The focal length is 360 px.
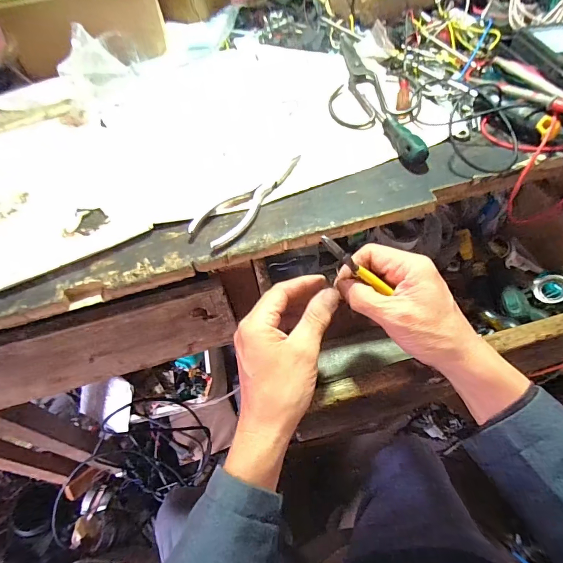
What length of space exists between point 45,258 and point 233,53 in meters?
0.40

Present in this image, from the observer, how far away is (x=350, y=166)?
39.7 cm

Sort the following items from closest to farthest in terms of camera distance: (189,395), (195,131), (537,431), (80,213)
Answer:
(537,431) < (80,213) < (195,131) < (189,395)

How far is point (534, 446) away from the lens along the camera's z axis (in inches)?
10.83

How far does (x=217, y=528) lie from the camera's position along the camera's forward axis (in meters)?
0.25

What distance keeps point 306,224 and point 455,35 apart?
15.16 inches

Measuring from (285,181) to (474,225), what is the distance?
318 mm

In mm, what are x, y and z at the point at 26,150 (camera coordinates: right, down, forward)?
(-319, -164, 452)

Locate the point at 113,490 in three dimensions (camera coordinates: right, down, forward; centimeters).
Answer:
(-41.8, 52.0, 90.3)

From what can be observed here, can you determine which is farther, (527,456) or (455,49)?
(455,49)

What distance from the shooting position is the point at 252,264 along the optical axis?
1.451ft

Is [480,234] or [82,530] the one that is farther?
[82,530]

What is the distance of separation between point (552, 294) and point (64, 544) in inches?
42.67

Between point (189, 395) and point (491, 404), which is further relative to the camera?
point (189, 395)

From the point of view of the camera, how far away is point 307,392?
28.3 centimetres

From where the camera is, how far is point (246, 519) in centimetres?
25.7

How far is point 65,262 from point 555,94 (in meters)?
0.52

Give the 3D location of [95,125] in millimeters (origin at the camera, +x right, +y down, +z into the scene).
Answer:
(-239, -201, 467)

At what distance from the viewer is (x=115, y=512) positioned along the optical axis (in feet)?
2.82

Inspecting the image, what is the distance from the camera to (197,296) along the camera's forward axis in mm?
412

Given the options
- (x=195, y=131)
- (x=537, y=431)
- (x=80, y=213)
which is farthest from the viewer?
(x=195, y=131)

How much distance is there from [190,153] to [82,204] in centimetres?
13.3

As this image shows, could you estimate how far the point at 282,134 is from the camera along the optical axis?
43.9 centimetres
